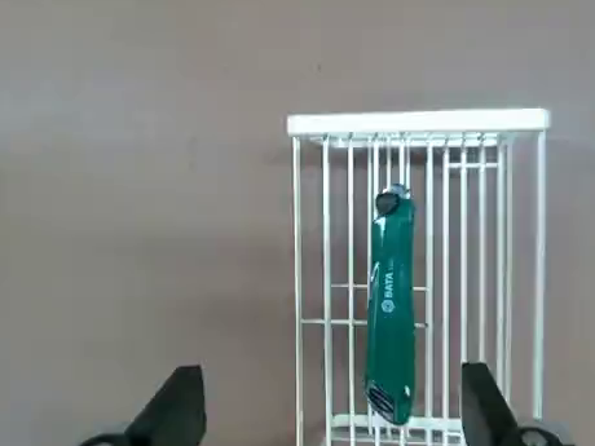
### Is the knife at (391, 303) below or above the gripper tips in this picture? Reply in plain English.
The knife at (391, 303) appears above the gripper tips in the picture.

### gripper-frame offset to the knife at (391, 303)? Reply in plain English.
The fingertips will meet the knife at (391, 303) after a gripper-frame move of 0.027 m to the right, 0.044 m down and 0.195 m forward.

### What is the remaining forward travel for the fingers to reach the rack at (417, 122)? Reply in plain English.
Ignoring sideways offset, the rack at (417, 122) is ahead of the fingertips along the tool axis by 0.190 m.

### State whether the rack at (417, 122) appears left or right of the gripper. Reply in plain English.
From the hand's current position, the rack at (417, 122) is to the right.

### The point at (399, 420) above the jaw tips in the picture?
No.

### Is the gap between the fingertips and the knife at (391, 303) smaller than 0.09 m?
no

